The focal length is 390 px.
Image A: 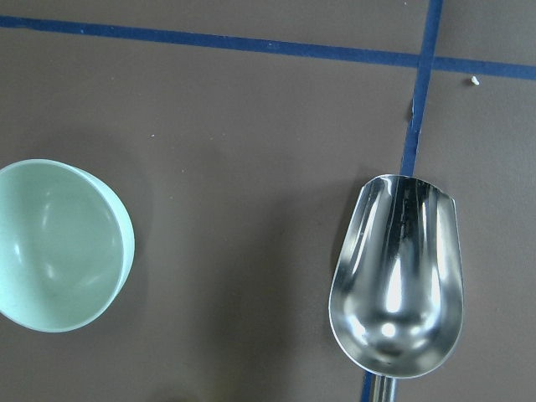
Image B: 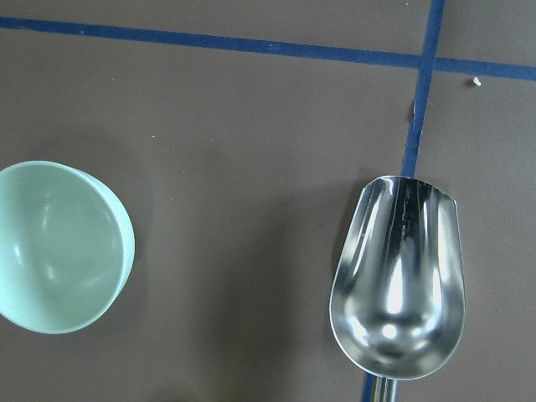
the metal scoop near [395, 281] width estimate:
98 mm
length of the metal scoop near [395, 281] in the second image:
155 mm
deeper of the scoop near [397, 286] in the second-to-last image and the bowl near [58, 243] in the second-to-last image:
the bowl
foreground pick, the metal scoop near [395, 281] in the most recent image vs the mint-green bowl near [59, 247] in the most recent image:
the metal scoop
